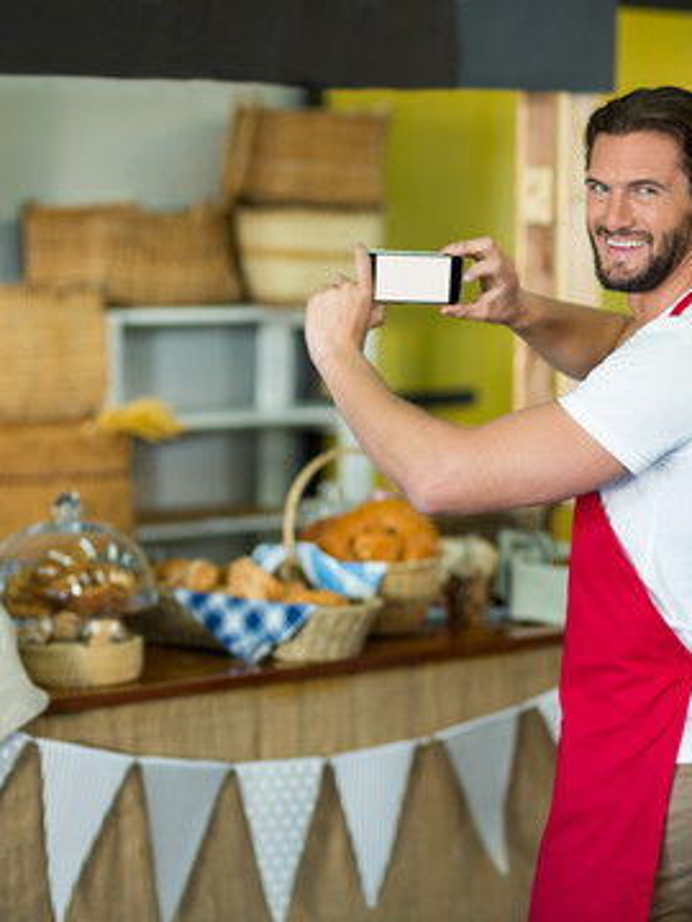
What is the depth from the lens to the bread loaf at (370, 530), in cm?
390.2
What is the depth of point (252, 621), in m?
3.64
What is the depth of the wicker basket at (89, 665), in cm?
340.0
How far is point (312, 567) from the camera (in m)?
3.83
